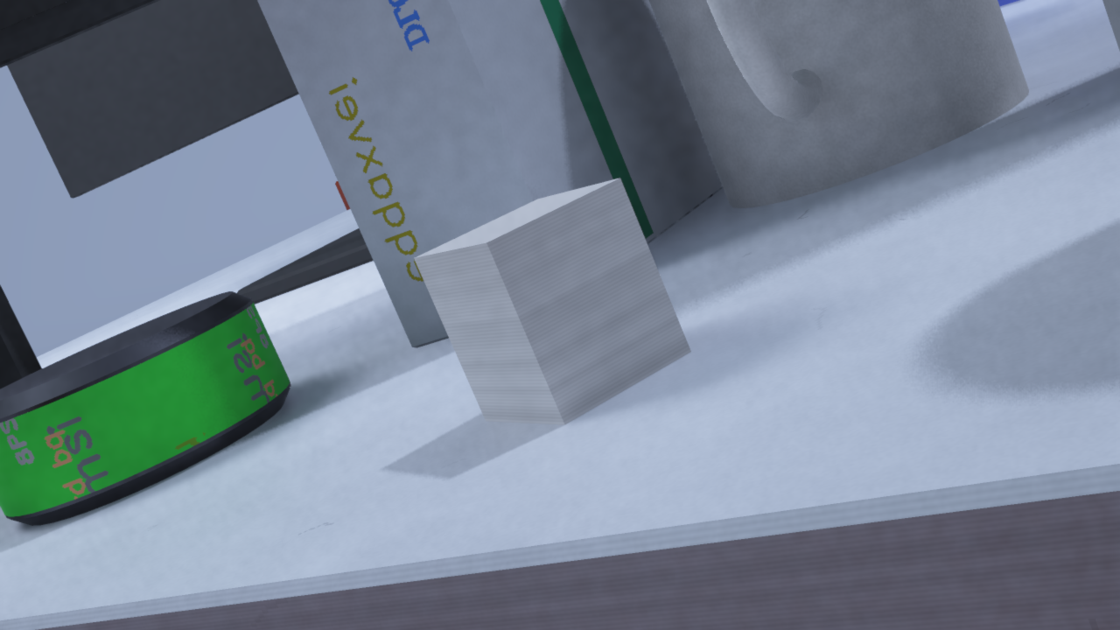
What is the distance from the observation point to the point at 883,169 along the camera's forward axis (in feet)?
1.19

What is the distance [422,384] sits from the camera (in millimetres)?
335

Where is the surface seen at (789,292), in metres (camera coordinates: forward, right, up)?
(0.269, 0.045, 0.004)

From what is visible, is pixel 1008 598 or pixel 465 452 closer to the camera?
pixel 1008 598

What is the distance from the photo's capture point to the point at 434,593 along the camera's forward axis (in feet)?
0.65

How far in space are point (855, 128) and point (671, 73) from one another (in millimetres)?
96

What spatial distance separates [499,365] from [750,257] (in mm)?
90

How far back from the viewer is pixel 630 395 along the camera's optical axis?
24.3 centimetres

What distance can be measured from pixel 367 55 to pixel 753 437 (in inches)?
8.20

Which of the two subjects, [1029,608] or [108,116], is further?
[108,116]

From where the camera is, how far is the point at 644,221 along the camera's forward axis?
1.324ft

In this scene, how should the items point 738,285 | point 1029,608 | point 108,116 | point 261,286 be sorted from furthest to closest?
1. point 108,116
2. point 261,286
3. point 738,285
4. point 1029,608

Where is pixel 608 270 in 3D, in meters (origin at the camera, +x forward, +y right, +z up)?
(0.248, 0.009, 0.008)

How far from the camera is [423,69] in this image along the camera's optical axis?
1.177ft

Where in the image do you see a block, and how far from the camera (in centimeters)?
(555, 305), 24.2 centimeters

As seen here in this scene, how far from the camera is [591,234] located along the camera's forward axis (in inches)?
9.69

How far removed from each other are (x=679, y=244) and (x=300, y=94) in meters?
0.11

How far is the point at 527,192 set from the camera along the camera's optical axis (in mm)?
357
